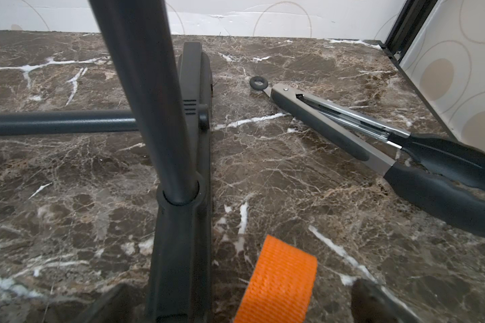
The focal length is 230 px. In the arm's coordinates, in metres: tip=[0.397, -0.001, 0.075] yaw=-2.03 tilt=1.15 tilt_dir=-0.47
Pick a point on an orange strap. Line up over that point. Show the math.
Orange strap: pixel (273, 299)
Where the gripper would land: (243, 293)
Gap right in the image ≈ 0.012 m
Gap up in the image ≈ -0.002 m
Image right, in the arm's axes = (cos(yaw), sin(yaw)) = (cos(-2.03), sin(-2.03)) = (-0.443, -0.896)
Image up, in the arm's axes = (-sin(yaw), cos(yaw)) = (0.896, -0.443)
Move = gap right × image right + gap up × image up = 0.012 × (-0.443, -0.896) + (-0.002) × (0.896, -0.443) = (-0.007, -0.010) m
Goal = tip + move = (0.397, -0.001) + (-0.007, -0.010) = (0.390, -0.011) m
Distance to move = √((-0.007)² + (-0.010)²) = 0.012 m
Lined up before moving (within 0.02 m)? 0.012 < 0.02, so yes
